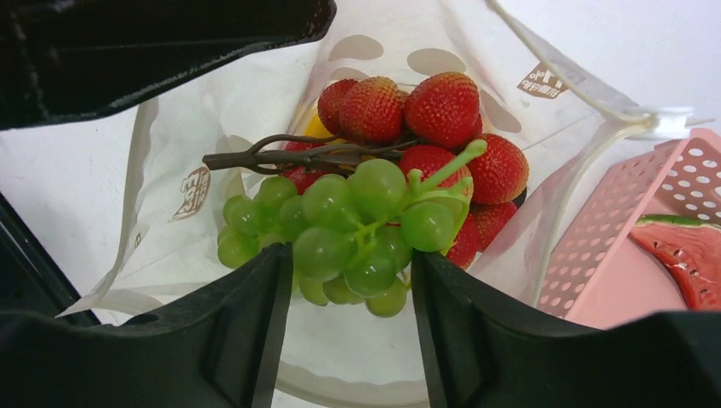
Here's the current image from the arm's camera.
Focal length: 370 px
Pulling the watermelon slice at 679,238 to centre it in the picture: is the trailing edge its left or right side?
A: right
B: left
A
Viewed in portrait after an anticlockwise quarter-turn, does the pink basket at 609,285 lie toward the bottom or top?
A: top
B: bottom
A
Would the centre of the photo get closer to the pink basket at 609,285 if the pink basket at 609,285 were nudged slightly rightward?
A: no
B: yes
A
